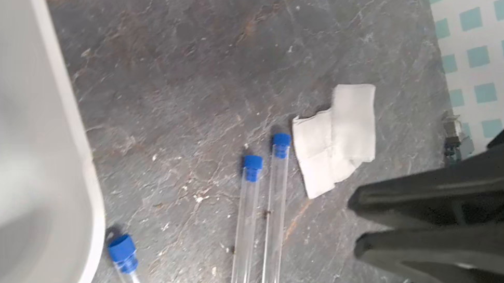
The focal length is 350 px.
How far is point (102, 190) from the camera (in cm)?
22.7
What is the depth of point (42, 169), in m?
0.198
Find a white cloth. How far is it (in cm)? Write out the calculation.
Location: (333, 136)
Edge pixels: (333, 93), (334, 185)
Span in pixels = sqrt((334 - 333)^2 + (185 - 93)^2) = 92 px
Physical span: about 9.3 cm
Depth = focal length * physical span / span in pixels = 350 * 9.3 / 92 = 35.4 cm
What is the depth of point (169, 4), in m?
0.271
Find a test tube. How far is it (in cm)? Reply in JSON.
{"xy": [253, 162], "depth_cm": 30.4}
